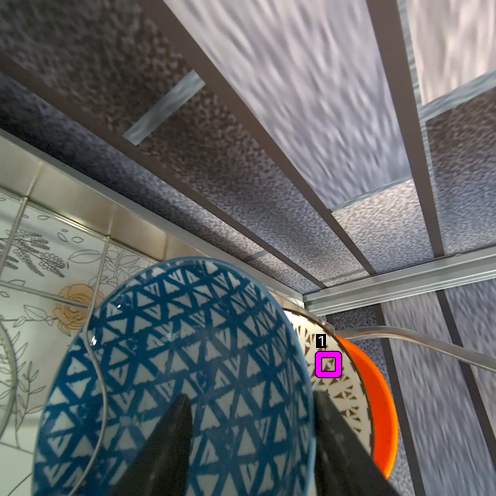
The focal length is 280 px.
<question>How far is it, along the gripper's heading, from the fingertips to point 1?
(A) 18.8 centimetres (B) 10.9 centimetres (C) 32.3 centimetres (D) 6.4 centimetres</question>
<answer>(D) 6.4 centimetres</answer>
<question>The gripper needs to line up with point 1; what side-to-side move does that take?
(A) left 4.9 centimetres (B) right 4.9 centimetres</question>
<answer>(B) right 4.9 centimetres</answer>
